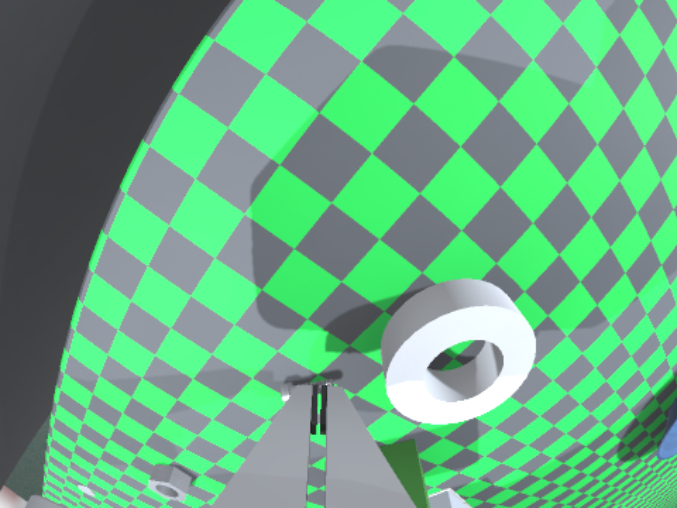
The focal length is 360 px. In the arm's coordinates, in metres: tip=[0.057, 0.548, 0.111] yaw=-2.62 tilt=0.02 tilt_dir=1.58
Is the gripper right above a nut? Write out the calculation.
Nut: at (169, 479)
Spot straight below the gripper: (321, 359)
Offset right in the image ≈ -0.092 m
Offset up in the image ≈ -0.105 m
Image right, in the arm's axes = (cos(yaw), sin(yaw)) = (cos(-2.62), sin(-2.62)) = (-0.867, -0.498)
Image up, in the arm's axes = (-sin(yaw), cos(yaw)) = (0.498, -0.867)
Move = offset right × image right + offset up × image up = -0.092 × (-0.867, -0.498) + (-0.105) × (0.498, -0.867) = (0.027, 0.137) m
Target = tip + move = (0.057, 0.548) + (0.027, 0.137) = (0.084, 0.685) m
Distance to move = √(0.027² + 0.137²) = 0.140 m
Lined up (within 0.02 m)? 0.140 ≥ 0.02, so no
